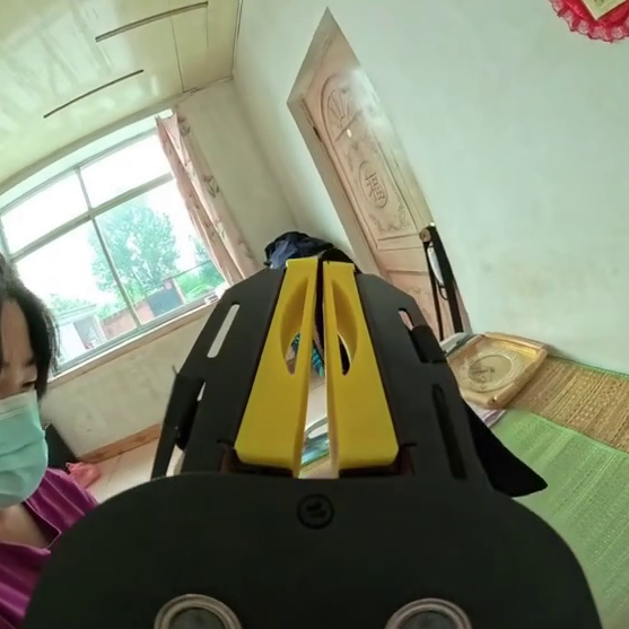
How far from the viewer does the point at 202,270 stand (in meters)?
2.534

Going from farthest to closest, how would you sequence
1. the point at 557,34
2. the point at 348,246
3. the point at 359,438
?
the point at 348,246 → the point at 557,34 → the point at 359,438

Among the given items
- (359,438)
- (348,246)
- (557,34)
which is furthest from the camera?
(348,246)

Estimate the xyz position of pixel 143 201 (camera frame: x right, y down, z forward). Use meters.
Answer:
(-1.442, -0.906, 2.324)

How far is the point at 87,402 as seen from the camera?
93.23 inches

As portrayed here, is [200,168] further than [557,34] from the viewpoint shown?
Yes

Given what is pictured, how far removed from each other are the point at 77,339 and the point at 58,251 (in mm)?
786

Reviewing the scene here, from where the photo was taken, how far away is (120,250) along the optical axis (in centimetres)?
234.6

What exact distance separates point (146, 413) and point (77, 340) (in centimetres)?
88.7

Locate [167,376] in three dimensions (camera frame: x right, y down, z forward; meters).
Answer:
(-1.225, 0.544, 2.502)

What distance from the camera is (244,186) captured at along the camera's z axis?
2294 mm

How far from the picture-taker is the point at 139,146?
7.282 ft

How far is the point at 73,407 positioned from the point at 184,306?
56.39 inches

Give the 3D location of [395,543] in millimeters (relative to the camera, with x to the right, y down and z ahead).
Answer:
(13, 39, 46)

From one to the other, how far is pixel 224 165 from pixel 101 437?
263.7 cm

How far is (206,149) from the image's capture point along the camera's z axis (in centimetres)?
217.0

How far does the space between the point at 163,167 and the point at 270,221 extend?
1064mm

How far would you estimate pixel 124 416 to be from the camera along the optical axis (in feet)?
8.084

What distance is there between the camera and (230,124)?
2166 mm

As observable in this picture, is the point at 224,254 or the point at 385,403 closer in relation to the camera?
the point at 385,403

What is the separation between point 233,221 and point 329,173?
3.152ft

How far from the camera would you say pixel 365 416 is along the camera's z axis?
7.1cm

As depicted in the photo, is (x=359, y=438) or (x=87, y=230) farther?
(x=87, y=230)
